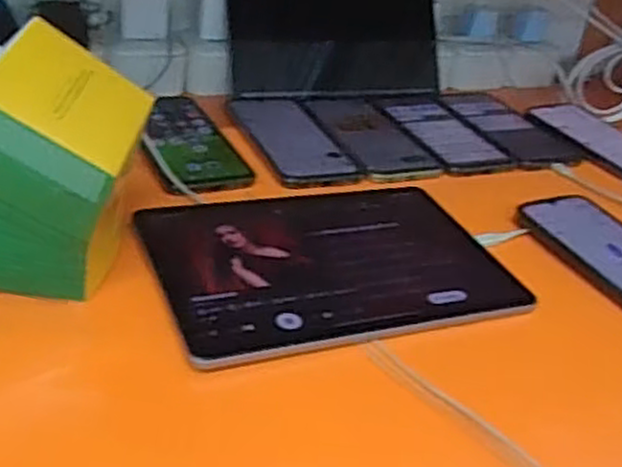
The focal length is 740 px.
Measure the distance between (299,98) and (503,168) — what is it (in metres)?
0.22

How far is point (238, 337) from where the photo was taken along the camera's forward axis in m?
0.45

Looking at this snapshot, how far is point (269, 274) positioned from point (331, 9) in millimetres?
402

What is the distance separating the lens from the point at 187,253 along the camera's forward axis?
49.9 cm

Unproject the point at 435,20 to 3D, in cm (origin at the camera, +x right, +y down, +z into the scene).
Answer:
(14.5, -24.8, 85.6)

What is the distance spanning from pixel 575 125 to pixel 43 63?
0.57 m

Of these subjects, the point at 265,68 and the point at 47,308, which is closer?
the point at 47,308

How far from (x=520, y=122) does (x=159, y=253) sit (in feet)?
1.49

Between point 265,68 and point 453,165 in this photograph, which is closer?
point 453,165

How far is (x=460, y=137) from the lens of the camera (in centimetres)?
73.0

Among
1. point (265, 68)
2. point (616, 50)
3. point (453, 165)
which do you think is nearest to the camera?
point (453, 165)

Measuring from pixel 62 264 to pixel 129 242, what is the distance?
66 millimetres

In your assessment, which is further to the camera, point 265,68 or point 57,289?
point 265,68

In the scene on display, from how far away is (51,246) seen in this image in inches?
17.42

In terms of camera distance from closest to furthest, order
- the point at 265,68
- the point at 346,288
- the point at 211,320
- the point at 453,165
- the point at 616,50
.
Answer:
1. the point at 211,320
2. the point at 346,288
3. the point at 453,165
4. the point at 265,68
5. the point at 616,50

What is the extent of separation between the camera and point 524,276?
0.55 metres

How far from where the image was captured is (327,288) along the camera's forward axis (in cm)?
49.2

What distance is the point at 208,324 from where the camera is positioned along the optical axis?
1.468 ft

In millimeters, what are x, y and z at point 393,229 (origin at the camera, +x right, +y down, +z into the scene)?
(64, -3, 578)

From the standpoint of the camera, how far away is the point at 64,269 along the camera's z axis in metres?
0.45

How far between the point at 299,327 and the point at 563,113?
0.49 m

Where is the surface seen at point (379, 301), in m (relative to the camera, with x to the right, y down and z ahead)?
(0.045, 0.045, 0.493)

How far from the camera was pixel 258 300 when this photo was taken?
47.1cm
